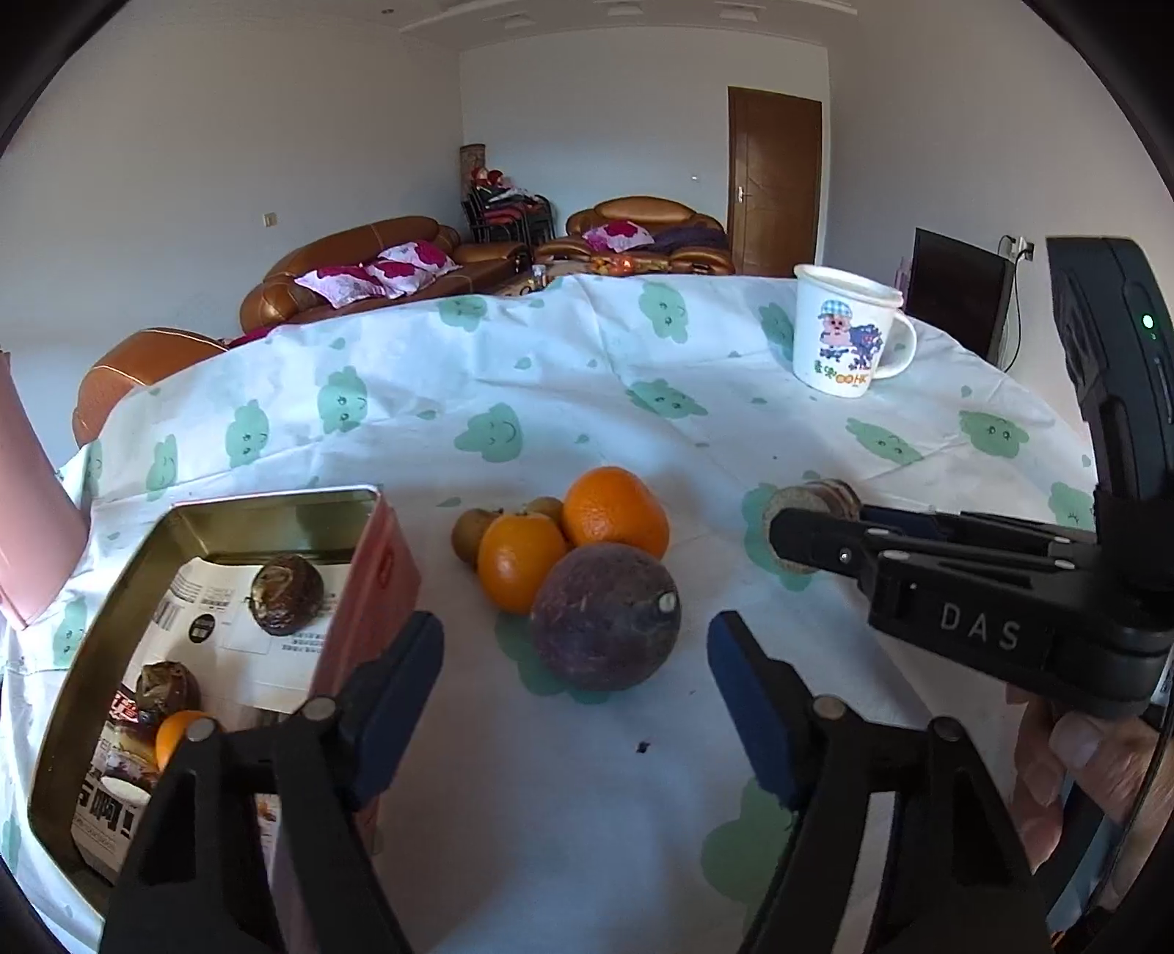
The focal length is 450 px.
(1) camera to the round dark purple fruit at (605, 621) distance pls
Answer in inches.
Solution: It's about 4.9 in away.
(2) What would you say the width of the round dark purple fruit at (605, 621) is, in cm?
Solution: It measures about 4.6 cm.
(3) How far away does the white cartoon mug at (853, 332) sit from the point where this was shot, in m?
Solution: The camera is 0.285 m from the white cartoon mug at (853, 332).
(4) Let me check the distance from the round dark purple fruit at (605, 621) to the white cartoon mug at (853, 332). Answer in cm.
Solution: Close to 31.4 cm.
